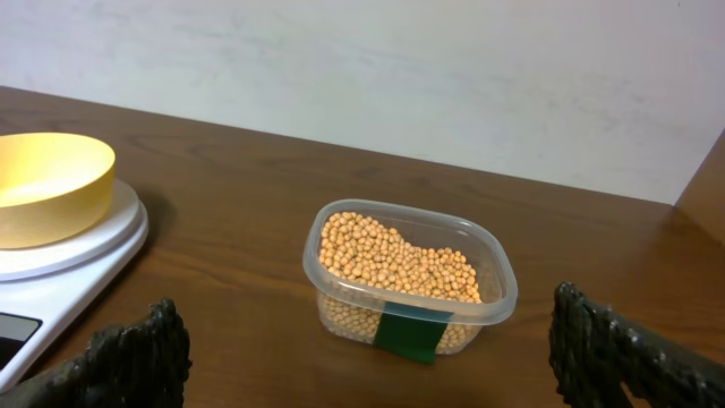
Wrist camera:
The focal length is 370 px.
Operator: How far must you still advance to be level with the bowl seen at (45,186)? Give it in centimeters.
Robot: around 22.2 cm
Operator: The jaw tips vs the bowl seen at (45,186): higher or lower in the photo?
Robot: lower
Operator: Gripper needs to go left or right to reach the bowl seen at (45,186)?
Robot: left
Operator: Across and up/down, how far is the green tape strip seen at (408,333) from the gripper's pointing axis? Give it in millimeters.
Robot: 35 mm to the right / 126 mm down
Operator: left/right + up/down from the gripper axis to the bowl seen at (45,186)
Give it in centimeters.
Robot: 27.6 cm to the left / 4.9 cm down
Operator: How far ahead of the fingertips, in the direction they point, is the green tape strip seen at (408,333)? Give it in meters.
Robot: around 0.131 m
